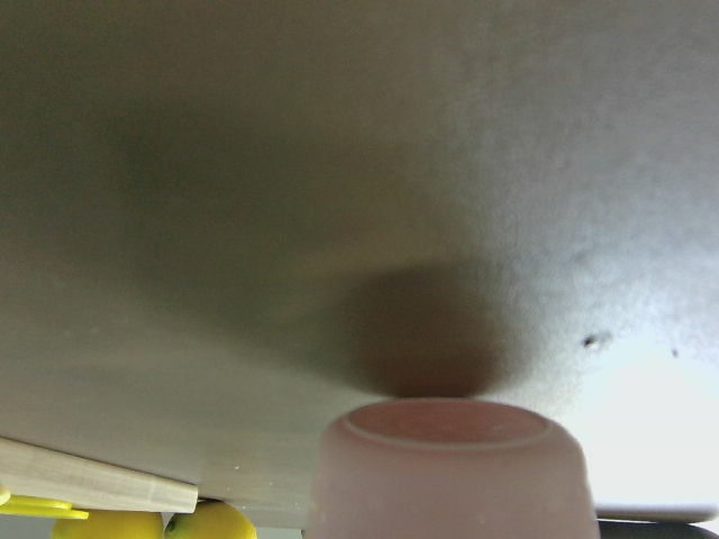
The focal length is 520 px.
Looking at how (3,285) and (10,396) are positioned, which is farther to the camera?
(10,396)

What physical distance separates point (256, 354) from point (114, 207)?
0.055 meters

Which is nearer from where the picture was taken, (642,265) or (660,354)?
(642,265)

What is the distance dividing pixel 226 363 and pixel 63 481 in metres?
0.193

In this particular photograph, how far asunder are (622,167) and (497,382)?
0.254 feet

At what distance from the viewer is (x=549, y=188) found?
0.061 meters

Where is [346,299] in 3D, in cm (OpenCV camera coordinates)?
(-0.2, 0.5, 8.9)

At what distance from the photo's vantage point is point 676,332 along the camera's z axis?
9.4cm

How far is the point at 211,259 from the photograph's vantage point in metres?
0.080

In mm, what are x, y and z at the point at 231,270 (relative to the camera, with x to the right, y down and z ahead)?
(-20, 0, 82)

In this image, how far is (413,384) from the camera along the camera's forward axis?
5.09 inches

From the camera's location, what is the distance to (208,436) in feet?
0.660

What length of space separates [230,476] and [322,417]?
0.553ft

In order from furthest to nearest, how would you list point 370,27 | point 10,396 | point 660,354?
point 10,396 > point 660,354 > point 370,27

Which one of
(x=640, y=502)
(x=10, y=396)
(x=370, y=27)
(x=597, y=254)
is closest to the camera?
(x=370, y=27)

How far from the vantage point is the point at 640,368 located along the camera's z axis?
112 millimetres

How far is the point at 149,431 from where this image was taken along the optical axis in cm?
20.0

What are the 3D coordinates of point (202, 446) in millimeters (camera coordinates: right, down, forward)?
(-67, 76, 221)

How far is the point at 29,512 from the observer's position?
1.028ft

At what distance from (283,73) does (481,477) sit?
2.92 inches

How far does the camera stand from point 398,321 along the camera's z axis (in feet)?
0.316

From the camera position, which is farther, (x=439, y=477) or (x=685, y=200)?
(x=439, y=477)

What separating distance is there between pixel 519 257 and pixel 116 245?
0.194 ft
